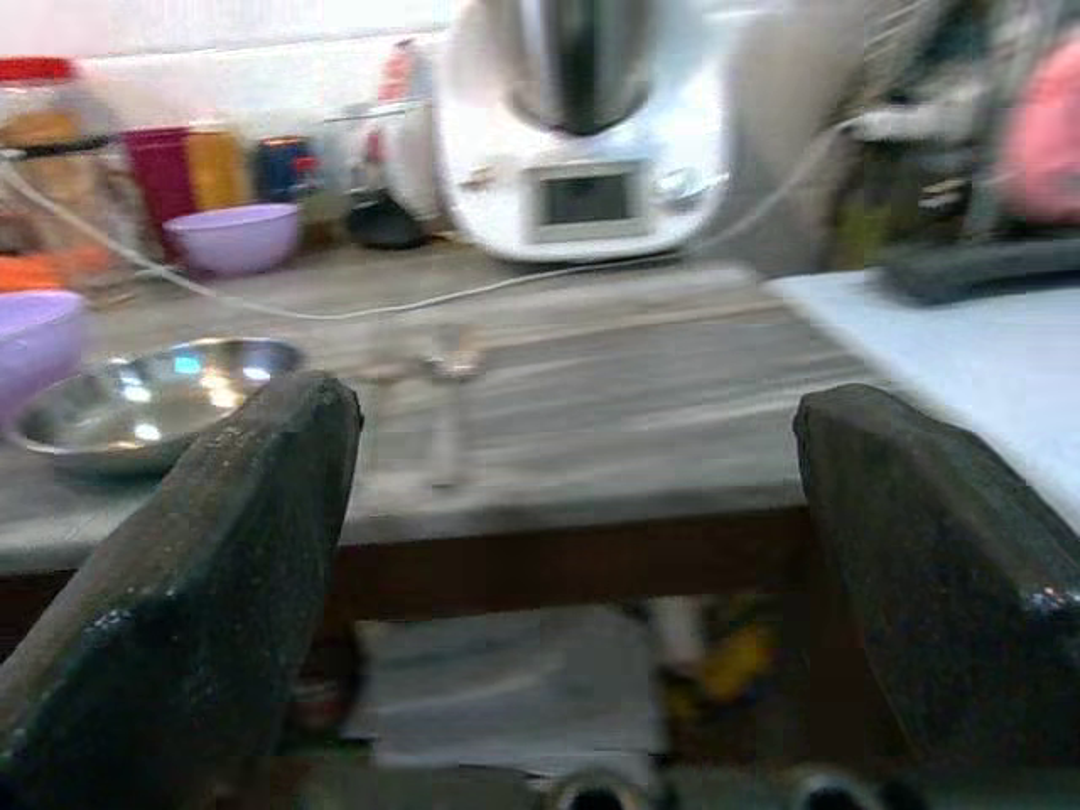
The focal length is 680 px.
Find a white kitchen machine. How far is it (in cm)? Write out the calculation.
Pixel: (583, 110)
Edge pixels: (436, 130), (731, 130)
Apparent size = 731 - 436 = 295 px
Actual size ≈ 31.4 cm
Depth = focal length · actual size / apparent size = 680 · 31.4 / 295 = 72.4 cm
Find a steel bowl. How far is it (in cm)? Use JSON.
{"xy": [125, 417], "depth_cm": 43.4}
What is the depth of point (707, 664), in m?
0.879
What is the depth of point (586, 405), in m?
0.414
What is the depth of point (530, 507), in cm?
32.9
